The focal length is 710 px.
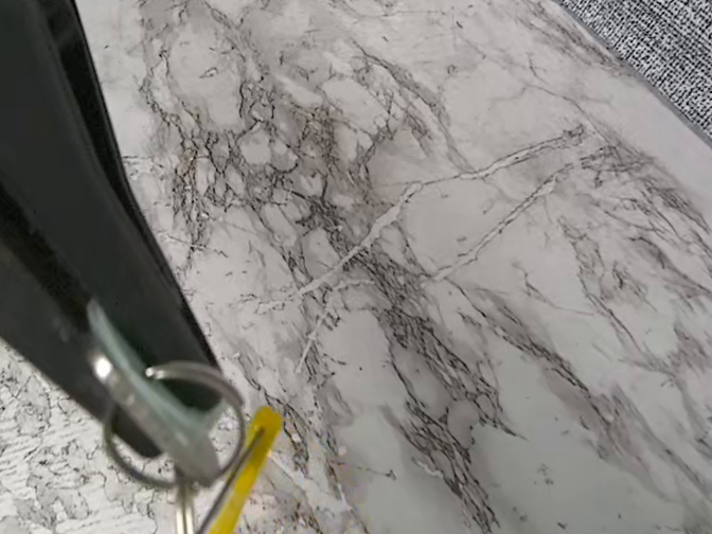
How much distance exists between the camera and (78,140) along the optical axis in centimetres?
8.0

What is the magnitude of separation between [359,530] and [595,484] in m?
0.127

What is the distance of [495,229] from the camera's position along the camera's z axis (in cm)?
50.1

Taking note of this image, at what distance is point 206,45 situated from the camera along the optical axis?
21.44 inches

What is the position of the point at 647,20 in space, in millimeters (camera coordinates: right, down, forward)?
(240, -202, 663)

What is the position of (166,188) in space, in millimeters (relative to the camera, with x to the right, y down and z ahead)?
(-125, -49, 450)

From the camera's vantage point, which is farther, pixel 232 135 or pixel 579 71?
pixel 579 71

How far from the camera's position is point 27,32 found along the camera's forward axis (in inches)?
2.90

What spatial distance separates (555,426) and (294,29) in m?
0.342

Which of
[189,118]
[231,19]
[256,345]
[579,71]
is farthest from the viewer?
[579,71]

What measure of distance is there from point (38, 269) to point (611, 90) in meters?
0.607

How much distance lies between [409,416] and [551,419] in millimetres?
78

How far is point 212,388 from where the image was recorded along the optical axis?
94mm

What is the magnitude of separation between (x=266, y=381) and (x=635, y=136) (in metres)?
0.357

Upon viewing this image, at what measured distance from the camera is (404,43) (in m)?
0.600

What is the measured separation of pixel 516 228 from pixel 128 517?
0.992ft

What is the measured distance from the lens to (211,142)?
1.582 feet

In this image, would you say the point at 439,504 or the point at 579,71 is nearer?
the point at 439,504

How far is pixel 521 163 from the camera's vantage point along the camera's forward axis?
0.545m

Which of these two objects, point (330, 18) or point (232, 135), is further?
point (330, 18)

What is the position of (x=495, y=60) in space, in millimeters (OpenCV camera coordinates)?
(108, -162, 614)

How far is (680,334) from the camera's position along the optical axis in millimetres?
486

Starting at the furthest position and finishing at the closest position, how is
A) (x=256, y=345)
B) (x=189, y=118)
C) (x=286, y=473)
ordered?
(x=189, y=118) > (x=256, y=345) > (x=286, y=473)
